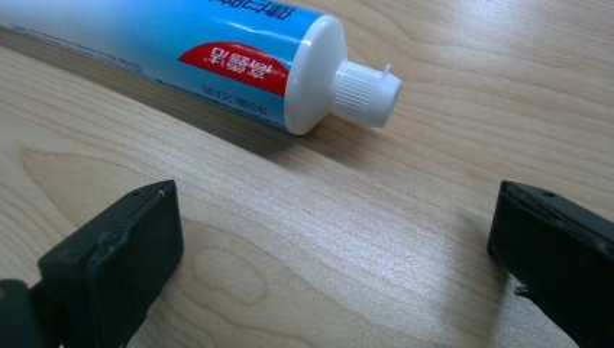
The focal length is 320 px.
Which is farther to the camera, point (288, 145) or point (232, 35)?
point (288, 145)

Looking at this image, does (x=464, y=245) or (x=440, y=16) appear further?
(x=440, y=16)

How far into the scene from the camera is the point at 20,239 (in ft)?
0.326

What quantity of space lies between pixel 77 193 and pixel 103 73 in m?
0.054

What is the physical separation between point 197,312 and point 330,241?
0.044 meters

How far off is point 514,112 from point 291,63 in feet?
0.298

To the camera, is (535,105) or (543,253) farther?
(535,105)

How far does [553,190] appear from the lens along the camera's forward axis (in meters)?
0.106

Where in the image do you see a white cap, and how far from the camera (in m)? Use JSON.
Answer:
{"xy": [365, 90], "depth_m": 0.091}

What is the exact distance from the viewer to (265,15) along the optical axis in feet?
0.295

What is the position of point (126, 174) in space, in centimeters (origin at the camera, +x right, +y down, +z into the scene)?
(-6.3, 0.0, 10.9)

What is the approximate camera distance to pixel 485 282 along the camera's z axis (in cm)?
9.3

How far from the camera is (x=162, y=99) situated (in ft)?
0.406

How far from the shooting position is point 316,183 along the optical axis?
0.108m

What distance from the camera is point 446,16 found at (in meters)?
0.144

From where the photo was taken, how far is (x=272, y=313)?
3.53 inches

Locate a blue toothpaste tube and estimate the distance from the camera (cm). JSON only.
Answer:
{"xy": [210, 54], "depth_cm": 9.4}

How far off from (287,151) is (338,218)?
3.0cm

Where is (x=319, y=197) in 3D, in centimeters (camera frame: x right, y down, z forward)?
(0.4, 0.8, 10.5)
